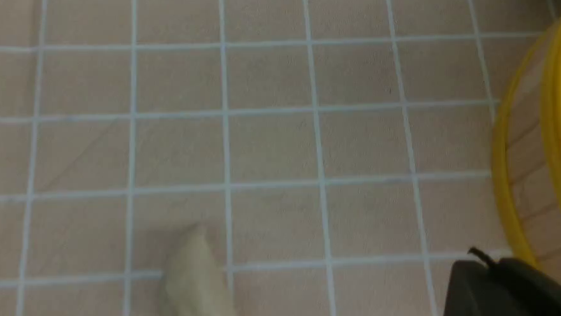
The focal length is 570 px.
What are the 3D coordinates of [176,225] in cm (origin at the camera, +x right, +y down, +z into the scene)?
(-5.1, 3.3, 28.1)

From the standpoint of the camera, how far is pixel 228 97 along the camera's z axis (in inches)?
12.09

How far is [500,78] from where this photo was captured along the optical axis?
0.327 metres

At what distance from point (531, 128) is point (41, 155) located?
23.3 centimetres

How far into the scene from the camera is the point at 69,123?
29.3cm

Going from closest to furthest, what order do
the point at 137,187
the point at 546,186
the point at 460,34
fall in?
the point at 546,186
the point at 137,187
the point at 460,34

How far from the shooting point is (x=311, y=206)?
11.47 inches

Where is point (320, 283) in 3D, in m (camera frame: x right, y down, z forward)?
(0.019, 0.061, 0.279)

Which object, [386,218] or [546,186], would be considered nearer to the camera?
[546,186]

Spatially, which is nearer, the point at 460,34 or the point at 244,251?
the point at 244,251

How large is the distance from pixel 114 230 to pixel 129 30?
0.367 ft

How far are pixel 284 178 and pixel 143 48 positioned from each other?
10.6 centimetres

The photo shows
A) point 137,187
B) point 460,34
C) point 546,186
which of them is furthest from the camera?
point 460,34

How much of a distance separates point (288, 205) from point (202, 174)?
0.047m

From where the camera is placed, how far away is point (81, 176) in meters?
0.285

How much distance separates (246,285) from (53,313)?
0.090m

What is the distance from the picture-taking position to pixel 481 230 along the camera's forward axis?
29.5 centimetres

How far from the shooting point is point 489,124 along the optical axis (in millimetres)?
316

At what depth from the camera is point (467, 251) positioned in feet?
0.954

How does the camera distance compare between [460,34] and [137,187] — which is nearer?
[137,187]

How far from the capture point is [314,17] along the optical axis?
0.330 meters

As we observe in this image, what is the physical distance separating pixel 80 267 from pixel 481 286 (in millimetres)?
213

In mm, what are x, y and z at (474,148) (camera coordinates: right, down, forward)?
(103, -5, 311)
